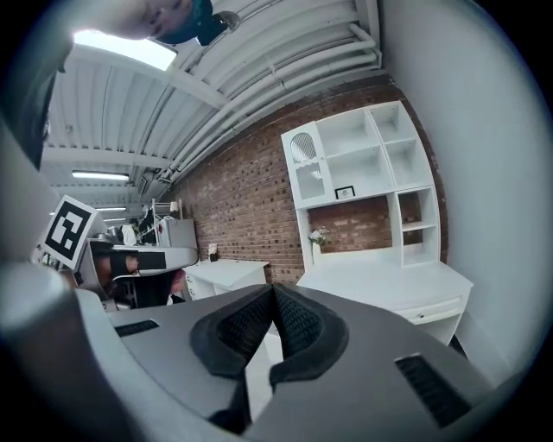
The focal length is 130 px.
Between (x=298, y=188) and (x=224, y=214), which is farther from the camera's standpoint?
(x=224, y=214)

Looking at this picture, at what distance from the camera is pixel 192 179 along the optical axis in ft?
7.41

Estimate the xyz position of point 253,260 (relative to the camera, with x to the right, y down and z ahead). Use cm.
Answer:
(-28.1, 52.1, 158.5)

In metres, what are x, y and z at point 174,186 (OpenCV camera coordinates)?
(-2.597, -0.839, 2.791)

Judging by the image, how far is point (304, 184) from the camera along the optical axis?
910mm

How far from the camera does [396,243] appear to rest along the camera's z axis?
0.73 metres

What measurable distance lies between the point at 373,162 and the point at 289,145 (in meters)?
0.69

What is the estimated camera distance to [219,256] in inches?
76.08

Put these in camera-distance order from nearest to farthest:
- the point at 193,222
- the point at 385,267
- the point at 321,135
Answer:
the point at 385,267, the point at 321,135, the point at 193,222

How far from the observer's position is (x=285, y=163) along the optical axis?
1.30m

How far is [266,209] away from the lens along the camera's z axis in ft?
4.76

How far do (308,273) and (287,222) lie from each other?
1.857 feet

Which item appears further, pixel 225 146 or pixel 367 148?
pixel 225 146

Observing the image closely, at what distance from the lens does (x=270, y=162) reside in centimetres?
139.1

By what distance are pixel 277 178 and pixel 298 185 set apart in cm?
48.6

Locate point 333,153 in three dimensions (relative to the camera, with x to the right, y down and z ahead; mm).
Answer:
(490, -564, 1001)

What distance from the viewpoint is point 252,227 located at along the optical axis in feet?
5.12

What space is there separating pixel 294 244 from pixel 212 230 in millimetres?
1392

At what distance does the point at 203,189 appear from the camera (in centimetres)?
205.7

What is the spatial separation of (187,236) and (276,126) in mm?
2206

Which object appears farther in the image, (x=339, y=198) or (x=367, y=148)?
(x=339, y=198)

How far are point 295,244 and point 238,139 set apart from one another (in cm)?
157.0

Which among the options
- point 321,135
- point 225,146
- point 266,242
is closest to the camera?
point 321,135
